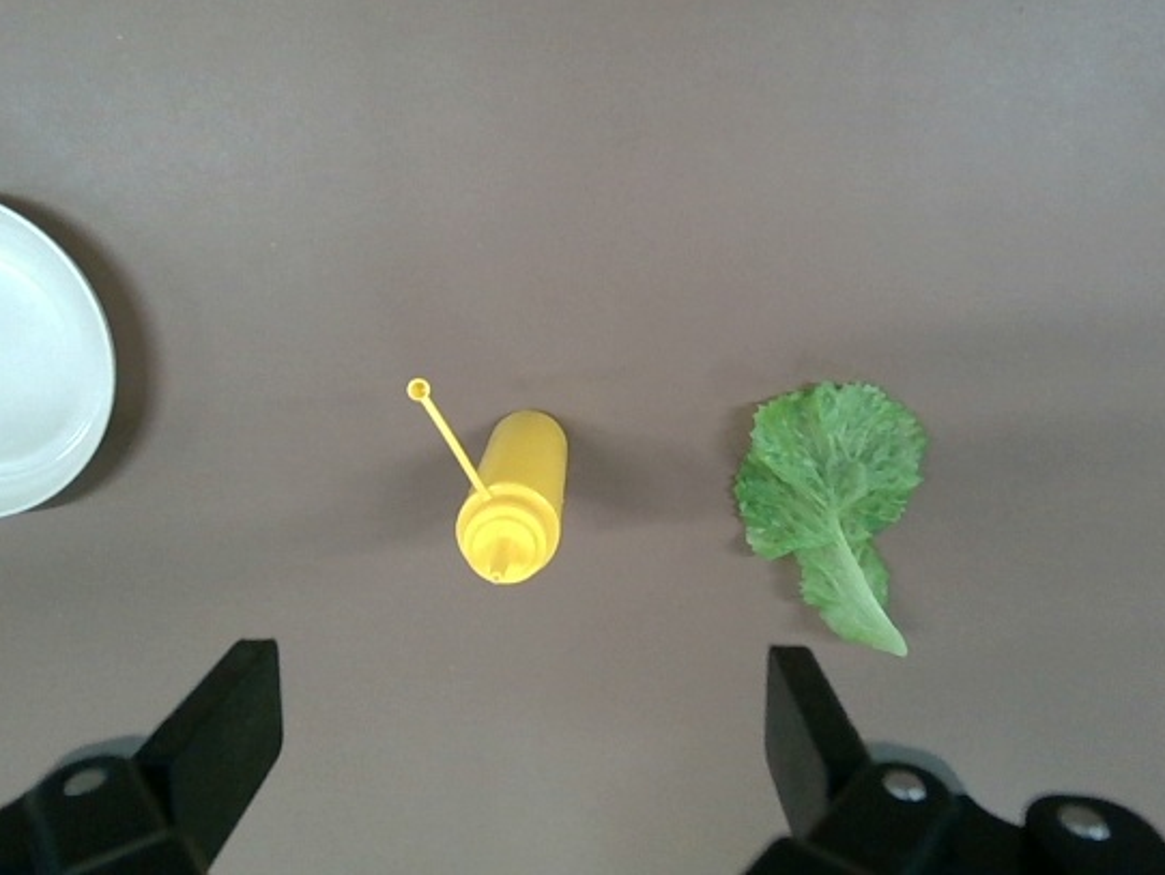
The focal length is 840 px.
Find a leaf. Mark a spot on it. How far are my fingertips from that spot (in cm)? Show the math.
Where the fingertips would meet: pixel (530, 665), depth ≈ 16.4 cm
Leaf: pixel (830, 467), depth ≈ 49.5 cm
Ahead = object depth - fingertip depth = 49.5 - 16.4 = 33.1 cm
Right of the fingertips ≈ 15.7 cm
Down from the fingertips ≈ 0.3 cm
Distance = √(ahead² + right² + down²) = √(33.1² + 15.7² + 0.3²) = 36.6 cm
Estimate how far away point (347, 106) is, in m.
0.48
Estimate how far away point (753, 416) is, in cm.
49.9
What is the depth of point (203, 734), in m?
0.12
